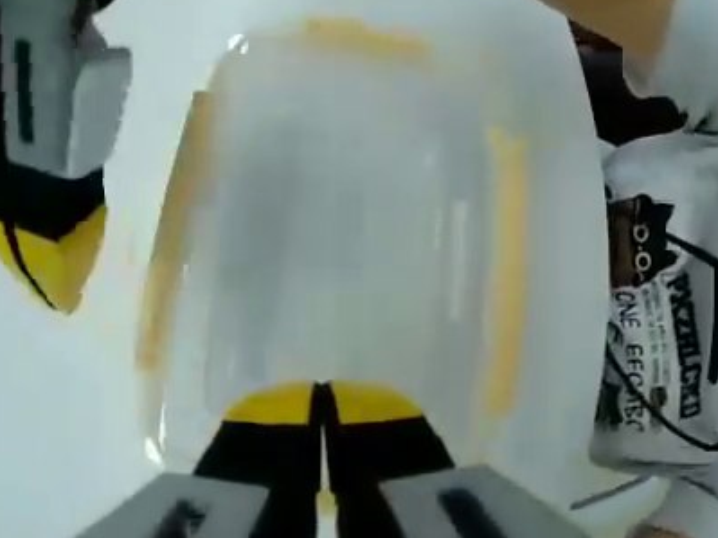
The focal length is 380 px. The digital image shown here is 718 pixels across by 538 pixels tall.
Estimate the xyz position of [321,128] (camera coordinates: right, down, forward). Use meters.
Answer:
(-0.023, -0.087, 0.226)

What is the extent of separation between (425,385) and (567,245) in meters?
0.137

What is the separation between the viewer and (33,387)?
0.180 meters

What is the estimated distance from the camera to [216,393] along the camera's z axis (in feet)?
0.658

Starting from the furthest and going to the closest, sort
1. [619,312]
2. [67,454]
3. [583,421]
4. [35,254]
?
[619,312] → [583,421] → [67,454] → [35,254]

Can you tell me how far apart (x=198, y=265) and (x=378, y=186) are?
4.62 inches

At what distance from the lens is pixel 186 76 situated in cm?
21.7

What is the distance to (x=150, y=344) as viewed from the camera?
19.8 cm

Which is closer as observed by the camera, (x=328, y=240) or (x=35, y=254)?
(x=35, y=254)

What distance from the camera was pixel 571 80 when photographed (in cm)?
26.2

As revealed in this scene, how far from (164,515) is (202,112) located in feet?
0.762

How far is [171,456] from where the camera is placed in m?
0.192

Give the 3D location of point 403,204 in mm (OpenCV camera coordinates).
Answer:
(28, -39, 228)

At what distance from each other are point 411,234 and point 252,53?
0.541ft

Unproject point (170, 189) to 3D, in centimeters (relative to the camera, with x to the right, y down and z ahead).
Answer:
(-11.5, -4.6, 20.9)

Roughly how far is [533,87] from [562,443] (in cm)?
26.8

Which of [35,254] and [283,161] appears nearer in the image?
[35,254]

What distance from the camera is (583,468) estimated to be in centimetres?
22.8

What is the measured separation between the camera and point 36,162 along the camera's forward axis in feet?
0.219

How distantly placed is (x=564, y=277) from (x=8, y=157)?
29.5 cm

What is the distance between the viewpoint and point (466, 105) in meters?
0.242

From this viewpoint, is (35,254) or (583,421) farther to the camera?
(583,421)

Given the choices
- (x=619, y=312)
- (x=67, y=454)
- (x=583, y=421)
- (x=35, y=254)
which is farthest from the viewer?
(x=619, y=312)
